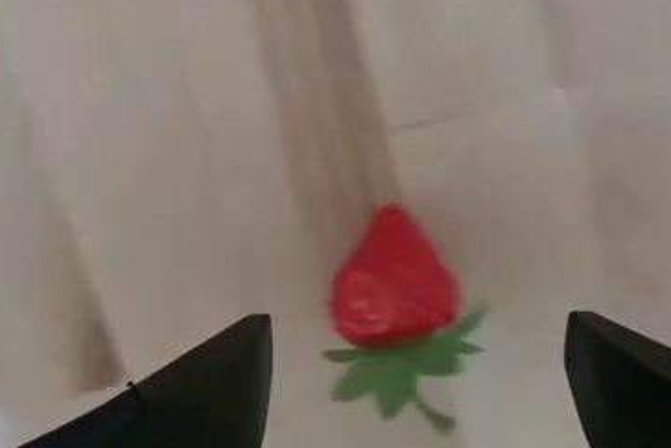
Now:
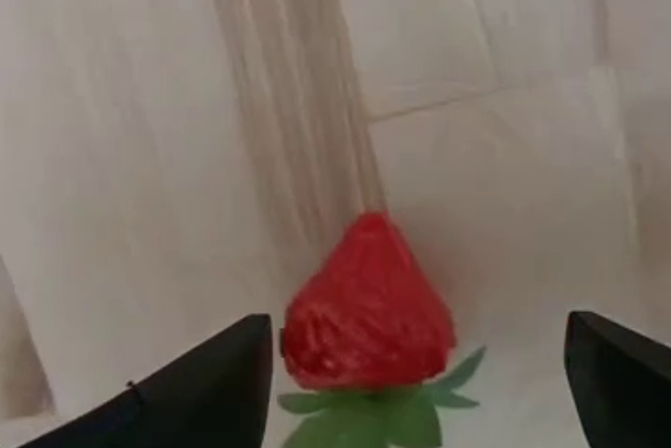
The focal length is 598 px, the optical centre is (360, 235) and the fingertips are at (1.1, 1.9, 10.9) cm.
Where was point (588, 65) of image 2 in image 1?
[550, 87]
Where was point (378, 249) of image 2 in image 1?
[401, 231]
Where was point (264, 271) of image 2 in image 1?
[305, 254]
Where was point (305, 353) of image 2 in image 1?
[352, 310]
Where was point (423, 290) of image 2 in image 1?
[435, 262]
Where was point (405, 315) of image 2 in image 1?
[428, 278]
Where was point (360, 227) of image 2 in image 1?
[384, 215]
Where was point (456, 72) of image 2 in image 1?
[453, 92]
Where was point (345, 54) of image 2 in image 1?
[367, 80]
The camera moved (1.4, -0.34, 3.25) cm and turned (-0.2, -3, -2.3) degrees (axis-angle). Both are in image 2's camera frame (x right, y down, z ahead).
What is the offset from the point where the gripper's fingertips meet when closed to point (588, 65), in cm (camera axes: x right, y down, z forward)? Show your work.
In image 1: (550, 87)
Lens distortion: small
Without the rotation = (550, 87) rotated by (0.2, 3, 2.3) degrees = (591, 91)
Parallax in y = 91 - 65 = 26 px
Pixels from centre = 91 - 235 = -144 px
Depth = (focal length * move down - pixels from centre * move ahead) / parallax = (598 * (-0.34) - (-144) * 3.25) / 26 = (-203.32 - (-468)) / 26 = 264.68 / 26 = 10.2 cm
Right of the camera = (x - centre x) * depth / focal length = (588 - 360) * 10.2 / 598 = 3.9 cm
Down from the camera = (y - centre y) * depth / focal length = (65 - 235) * 10.2 / 598 = -2.9 cm
Offset = (right, down, depth) - fingertips = (3.9, -2.9, 10.2) - (1.1, 1.9, 10.9) = (2.8, -4.8, -0.7) cm
Is that point where the fingertips would close? no
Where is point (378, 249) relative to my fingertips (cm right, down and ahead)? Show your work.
In image 1: (401, 231)
Lens distortion: small
Without the rotation = (401, 231) rotated by (0.2, 3, 2.3) degrees = (433, 231)
Parallax in x = 433 - 378 = 55 px
Pixels from centre = 433 - 360 = 73 px
Depth = (focal length * move right - pixels from centre * move ahead) / parallax = (598 * 1.4 - 73 * 3.25) / 55 = (837.2 - 237.25) / 55 = 599.95 / 55 = 10.9 cm
Right of the camera = (x - centre x) * depth / focal length = (378 - 360) * 10.9 / 598 = 0.3 cm
Down from the camera = (y - centre y) * depth / focal length = (249 - 235) * 10.9 / 598 = 0.3 cm
Offset = (right, down, depth) - fingertips = (0.3, 0.3, 10.9) - (1.1, 1.9, 10.9) = (-0.8, -1.6, 0.0) cm
Is that point where the fingertips would close? maybe
